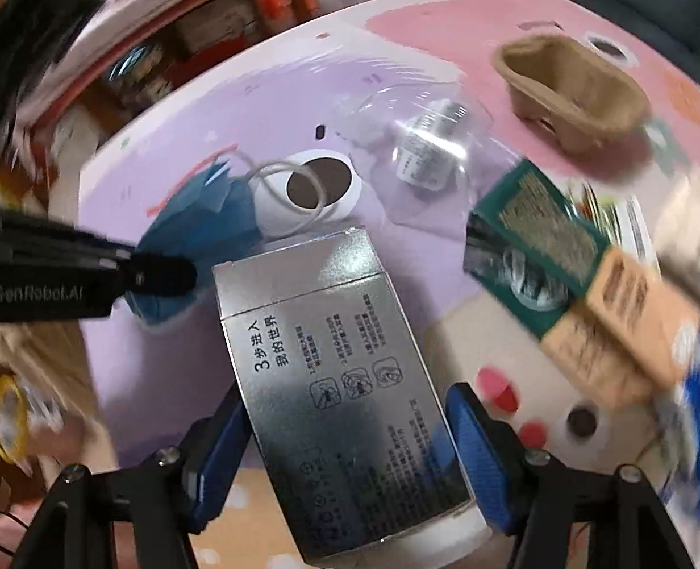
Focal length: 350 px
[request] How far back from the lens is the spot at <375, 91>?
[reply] roughly 24.3 cm
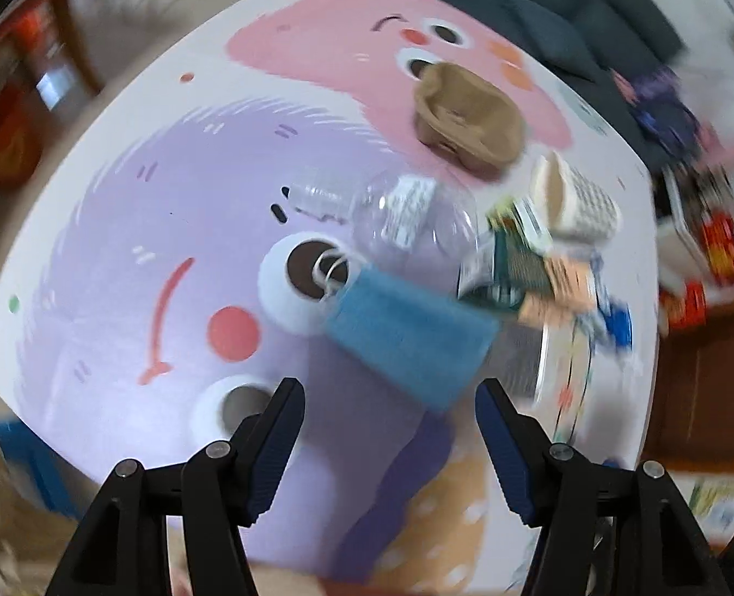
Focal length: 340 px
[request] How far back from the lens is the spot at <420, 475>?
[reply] roughly 20.2 cm
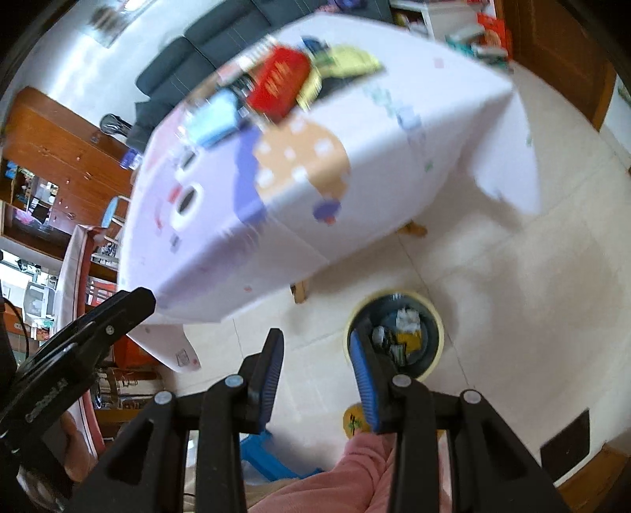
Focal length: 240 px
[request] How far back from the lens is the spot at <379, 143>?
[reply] roughly 18.1 cm
